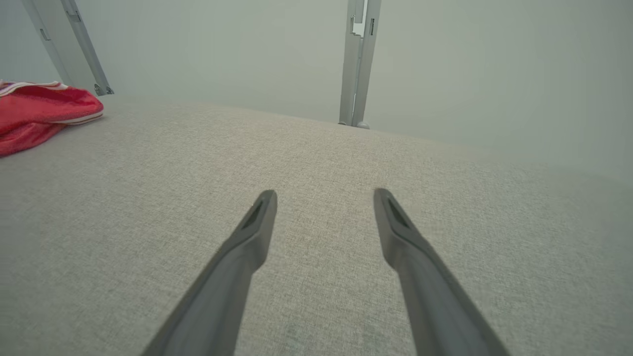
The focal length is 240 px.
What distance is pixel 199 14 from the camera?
679 millimetres

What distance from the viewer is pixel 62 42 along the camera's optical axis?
2.700 ft

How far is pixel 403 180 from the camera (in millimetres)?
282

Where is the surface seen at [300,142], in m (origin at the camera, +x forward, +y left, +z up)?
(0.348, 0.022, 0.050)

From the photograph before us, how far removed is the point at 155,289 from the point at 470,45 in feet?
2.30

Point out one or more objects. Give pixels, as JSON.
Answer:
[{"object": "garment", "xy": [39, 111]}]

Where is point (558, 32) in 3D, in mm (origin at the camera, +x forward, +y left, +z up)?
(474, -498, 298)

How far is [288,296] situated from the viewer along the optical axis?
17.3 cm

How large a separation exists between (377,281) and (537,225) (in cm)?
18.5

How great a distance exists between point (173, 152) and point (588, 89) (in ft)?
2.70

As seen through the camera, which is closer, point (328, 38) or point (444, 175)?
point (444, 175)

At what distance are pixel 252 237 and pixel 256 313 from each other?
0.11 m

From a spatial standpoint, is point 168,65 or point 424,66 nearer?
point 424,66

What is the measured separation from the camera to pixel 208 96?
0.83m

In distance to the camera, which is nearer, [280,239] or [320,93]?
[280,239]

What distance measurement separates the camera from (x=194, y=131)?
1.201 ft

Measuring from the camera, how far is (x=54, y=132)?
0.35 m

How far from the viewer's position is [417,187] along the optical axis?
0.893 ft
